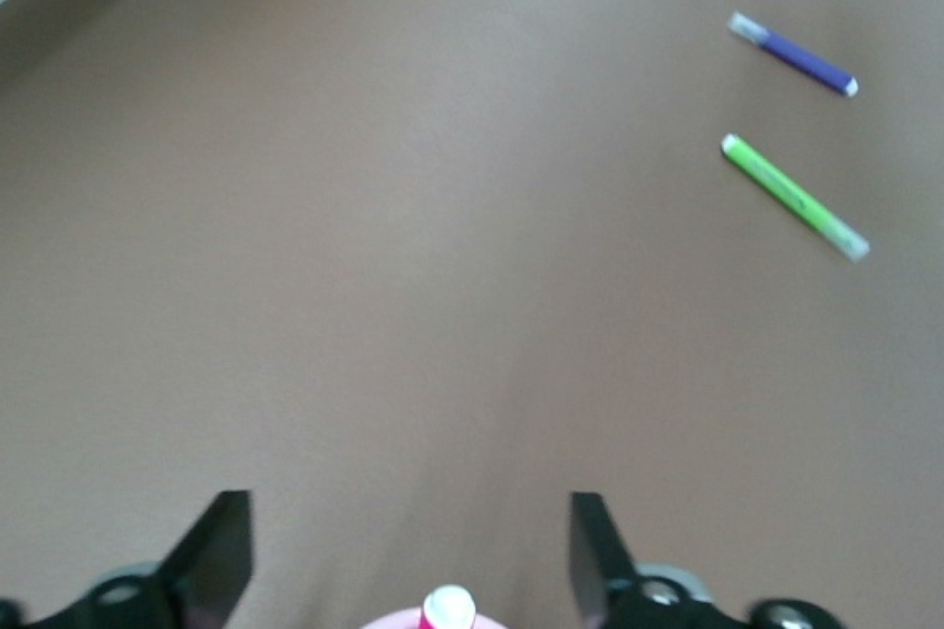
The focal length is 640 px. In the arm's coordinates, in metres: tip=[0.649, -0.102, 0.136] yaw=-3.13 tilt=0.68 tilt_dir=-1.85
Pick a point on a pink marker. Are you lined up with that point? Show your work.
Pink marker: pixel (449, 611)
Where the gripper would land if lowered straight down: (362, 581)
Gap right in the image ≈ 0.017 m
Gap up in the image ≈ -0.020 m
Image right, in the arm's axes = (cos(yaw), sin(yaw)) = (cos(-3.13), sin(-3.13)) = (-1.000, -0.012)
Image up, in the arm's axes = (-sin(yaw), cos(yaw)) = (0.012, -1.000)
Move = gap right × image right + gap up × image up = 0.017 × (-1.000, -0.012) + (-0.020) × (0.012, -1.000) = (-0.017, 0.020) m
Target = tip + move = (0.649, -0.102) + (-0.017, 0.020) = (0.632, -0.082) m
Length of the move = √((-0.017)² + 0.020²) = 0.026 m
Lined up (within 0.02 m)? 0.026 ≥ 0.02, so no
